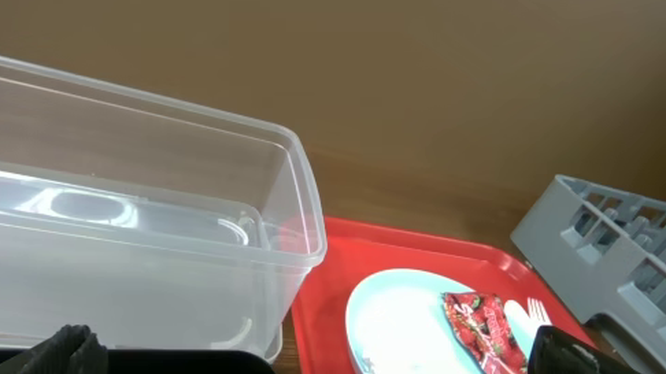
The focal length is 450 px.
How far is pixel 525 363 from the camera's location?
366 mm

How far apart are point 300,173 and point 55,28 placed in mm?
380

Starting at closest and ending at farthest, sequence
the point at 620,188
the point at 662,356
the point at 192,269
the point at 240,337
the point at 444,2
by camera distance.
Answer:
the point at 192,269 < the point at 240,337 < the point at 662,356 < the point at 444,2 < the point at 620,188

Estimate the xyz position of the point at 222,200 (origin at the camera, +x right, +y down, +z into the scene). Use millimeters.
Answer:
(-105, 13, 418)

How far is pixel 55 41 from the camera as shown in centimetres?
50.3

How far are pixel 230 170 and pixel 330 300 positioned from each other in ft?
0.476

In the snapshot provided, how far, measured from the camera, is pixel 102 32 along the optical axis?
0.509 metres

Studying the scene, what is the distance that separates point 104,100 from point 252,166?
131 mm

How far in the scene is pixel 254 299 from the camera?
0.261 m

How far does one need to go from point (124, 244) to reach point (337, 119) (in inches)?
17.98

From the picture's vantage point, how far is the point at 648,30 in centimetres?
67.5

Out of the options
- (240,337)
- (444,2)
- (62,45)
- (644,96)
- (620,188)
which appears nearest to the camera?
(240,337)

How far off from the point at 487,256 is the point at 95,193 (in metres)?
0.418

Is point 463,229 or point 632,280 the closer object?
point 632,280

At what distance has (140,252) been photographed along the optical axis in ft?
0.716

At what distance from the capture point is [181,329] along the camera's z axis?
26.3 centimetres

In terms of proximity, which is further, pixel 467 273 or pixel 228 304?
pixel 467 273

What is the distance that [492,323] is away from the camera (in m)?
0.392

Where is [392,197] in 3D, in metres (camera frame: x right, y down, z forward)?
(0.079, 0.015, 0.599)

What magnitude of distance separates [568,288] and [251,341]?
0.391m

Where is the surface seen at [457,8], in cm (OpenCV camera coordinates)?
(16.2, -23.4, 59.1)

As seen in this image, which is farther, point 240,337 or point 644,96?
point 644,96

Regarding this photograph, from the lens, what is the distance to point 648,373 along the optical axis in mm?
417
